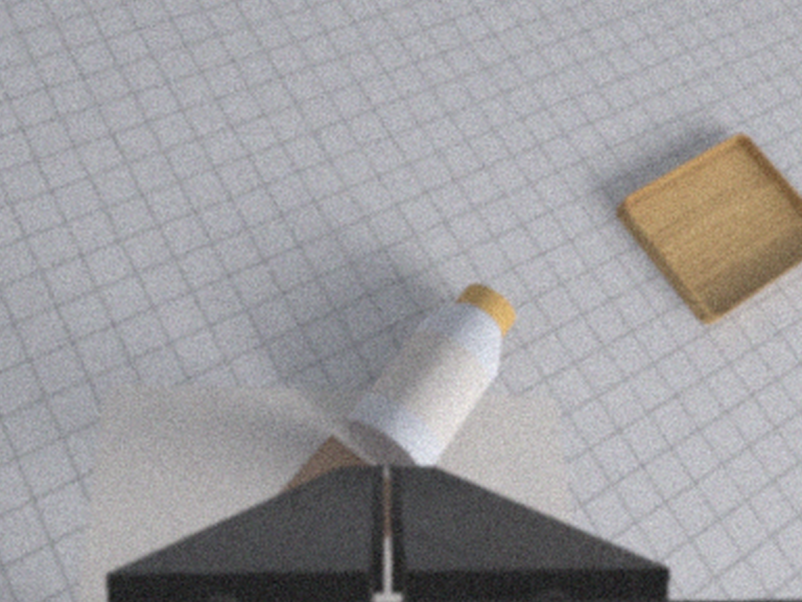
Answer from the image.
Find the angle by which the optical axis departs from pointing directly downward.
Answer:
26 degrees.
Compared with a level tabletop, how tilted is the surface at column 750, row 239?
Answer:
0 degrees.
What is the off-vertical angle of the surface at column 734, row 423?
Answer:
90 degrees.
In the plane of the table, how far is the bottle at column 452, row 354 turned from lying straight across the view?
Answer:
55 degrees.
